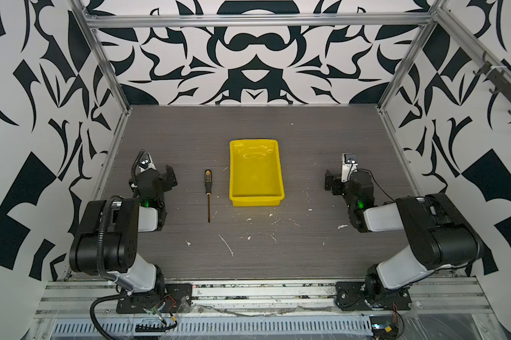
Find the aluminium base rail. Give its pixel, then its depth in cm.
(273, 292), 76.5 cm
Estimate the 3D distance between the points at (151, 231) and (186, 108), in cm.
67.8
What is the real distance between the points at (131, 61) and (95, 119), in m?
0.27
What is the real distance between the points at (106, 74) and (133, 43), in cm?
18.3
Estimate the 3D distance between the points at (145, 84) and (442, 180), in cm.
120.1
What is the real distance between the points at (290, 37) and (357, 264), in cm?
80.7
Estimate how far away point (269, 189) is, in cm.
97.3
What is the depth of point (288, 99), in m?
1.27
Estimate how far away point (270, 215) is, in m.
0.91
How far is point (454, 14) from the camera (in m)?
0.88
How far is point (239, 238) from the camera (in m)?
0.86
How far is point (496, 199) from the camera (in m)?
0.72
